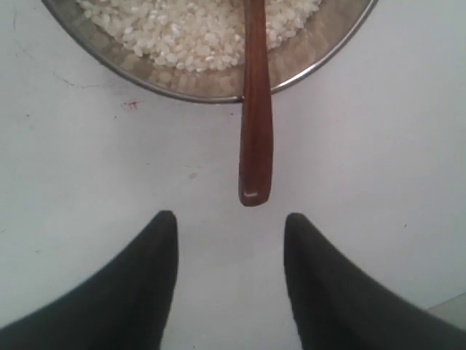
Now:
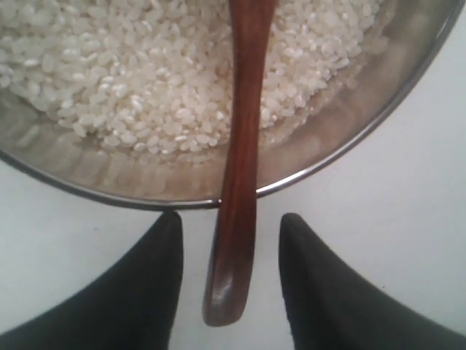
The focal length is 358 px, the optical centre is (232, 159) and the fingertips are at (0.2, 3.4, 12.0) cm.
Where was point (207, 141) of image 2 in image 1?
[230, 60]
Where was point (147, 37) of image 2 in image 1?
out of view
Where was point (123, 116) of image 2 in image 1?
[167, 40]
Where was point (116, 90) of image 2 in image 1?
[160, 19]
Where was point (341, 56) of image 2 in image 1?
out of view
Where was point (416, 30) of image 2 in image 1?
out of view
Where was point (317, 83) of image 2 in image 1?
[311, 6]
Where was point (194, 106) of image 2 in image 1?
[217, 31]
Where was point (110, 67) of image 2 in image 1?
[155, 3]
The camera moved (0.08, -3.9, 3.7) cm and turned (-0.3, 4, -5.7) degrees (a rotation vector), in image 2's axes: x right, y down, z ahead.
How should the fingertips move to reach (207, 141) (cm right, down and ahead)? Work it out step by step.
Match in image 1: (230, 60)
Lens distortion: small
Corrected for the turn = (230, 60) rotated by (0.3, -4, 5.7) degrees = (215, 57)
Shift in y = 57 - 141 = -84 px
Pixels from centre = 57 - 159 = -102 px
Depth = (focal length * move down - pixels from centre * move ahead) / shift = (358 * (-3.9) - (-102) * 3.7) / (-84) = (-1396.2 - (-377.4)) / (-84) = -1018.8 / (-84) = 12.1 cm
Right of the camera = (x - centre x) * depth / focal length = (207 - 232) * 12.1 / 358 = -0.8 cm
Down from the camera = (y - centre y) * depth / focal length = (141 - 159) * 12.1 / 358 = -0.6 cm
From the fingertips = (right, down, depth) - fingertips = (-0.8, -0.6, 12.1) - (0.2, 3.4, 12.0) = (-1.0, -4.0, 0.1) cm
Is that point where the fingertips would close? no
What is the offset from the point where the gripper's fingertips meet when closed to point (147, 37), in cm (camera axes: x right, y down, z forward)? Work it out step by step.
Match in image 1: out of view, so can't triangulate
Depth by eye ≈ 10.4 cm
Right of the camera = (x - centre x) * depth / focal length = (147 - 232) * 10.4 / 358 = -2.5 cm
Down from the camera = (y - centre y) * depth / focal length = (37 - 159) * 10.4 / 358 = -3.5 cm
From the fingertips = (right, down, depth) - fingertips = (-2.5, -3.5, 10.4) - (0.2, 3.4, 12.0) = (-2.7, -6.9, -1.6) cm
Is that point where the fingertips would close? no
